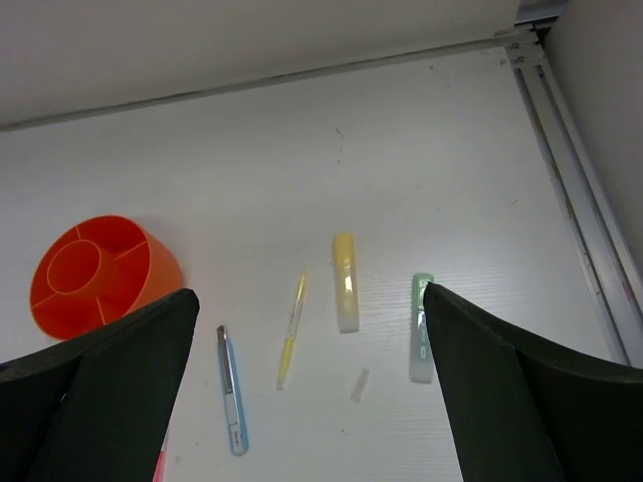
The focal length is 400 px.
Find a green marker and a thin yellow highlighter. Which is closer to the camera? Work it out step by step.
Green marker: at (420, 346), depth ≈ 42.4 cm
Thin yellow highlighter: at (291, 333), depth ≈ 46.7 cm
Compare the depths: 42.4 < 46.7
Closer: green marker
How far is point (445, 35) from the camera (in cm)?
60.9
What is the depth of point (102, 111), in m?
0.685
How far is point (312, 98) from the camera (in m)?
0.614
